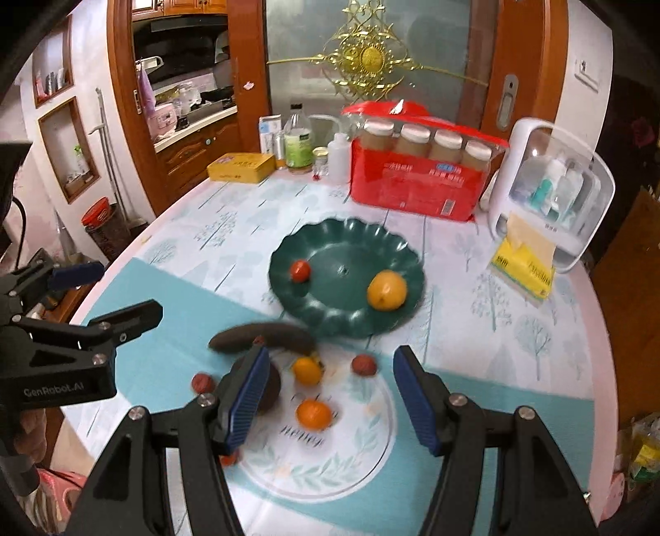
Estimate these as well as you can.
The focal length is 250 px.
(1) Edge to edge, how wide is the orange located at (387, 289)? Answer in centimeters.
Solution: Probably around 5.6 centimeters.
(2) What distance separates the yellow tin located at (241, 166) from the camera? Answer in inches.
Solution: That's 23.3 inches.
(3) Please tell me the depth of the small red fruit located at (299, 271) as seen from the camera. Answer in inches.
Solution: Approximately 14.7 inches.
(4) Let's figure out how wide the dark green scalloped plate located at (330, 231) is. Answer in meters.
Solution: Around 0.240 meters across.
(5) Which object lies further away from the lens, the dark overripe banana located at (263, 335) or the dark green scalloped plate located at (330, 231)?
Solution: It would be the dark green scalloped plate.
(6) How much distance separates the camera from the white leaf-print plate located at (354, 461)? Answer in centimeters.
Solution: 23.2 centimeters, roughly.
